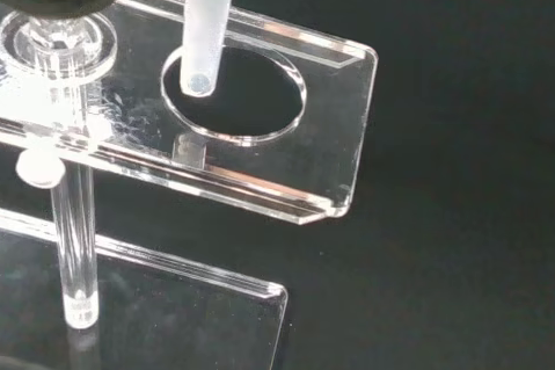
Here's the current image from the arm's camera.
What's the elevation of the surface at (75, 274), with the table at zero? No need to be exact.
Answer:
Roughly 5 cm.
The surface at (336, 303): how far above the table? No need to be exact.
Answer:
Roughly 0 cm.
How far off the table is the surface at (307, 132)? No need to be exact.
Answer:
Roughly 19 cm.
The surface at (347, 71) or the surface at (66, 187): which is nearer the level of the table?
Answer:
The surface at (66, 187).
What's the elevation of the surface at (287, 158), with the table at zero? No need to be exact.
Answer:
Roughly 19 cm.
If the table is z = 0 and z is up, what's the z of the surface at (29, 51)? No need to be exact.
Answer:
Roughly 19 cm.
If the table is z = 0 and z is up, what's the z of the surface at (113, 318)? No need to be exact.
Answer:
Roughly 0 cm.
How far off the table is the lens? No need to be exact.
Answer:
Roughly 34 cm.
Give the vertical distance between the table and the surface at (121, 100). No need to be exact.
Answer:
Roughly 19 cm.
